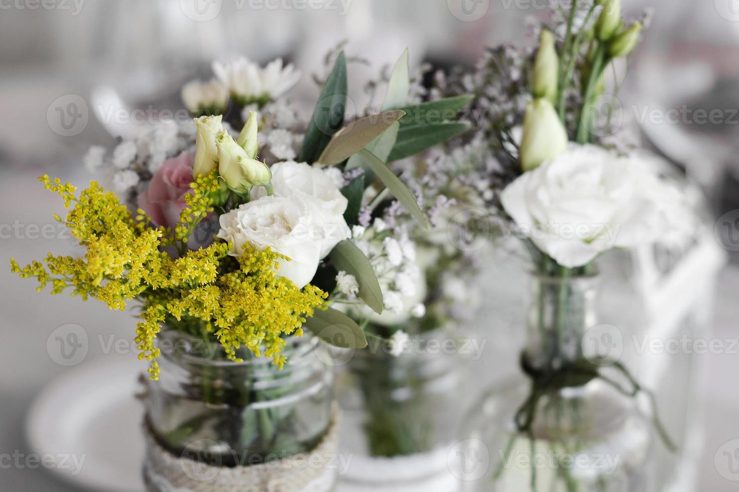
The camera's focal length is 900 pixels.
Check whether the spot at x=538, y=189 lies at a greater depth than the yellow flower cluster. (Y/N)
Y

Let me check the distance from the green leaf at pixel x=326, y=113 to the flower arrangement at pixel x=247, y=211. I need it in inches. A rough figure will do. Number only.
3

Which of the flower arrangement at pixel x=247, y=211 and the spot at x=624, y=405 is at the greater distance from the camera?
spot at x=624, y=405

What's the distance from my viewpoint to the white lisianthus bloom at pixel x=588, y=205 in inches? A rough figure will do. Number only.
16

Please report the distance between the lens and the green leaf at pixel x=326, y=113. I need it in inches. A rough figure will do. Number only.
16

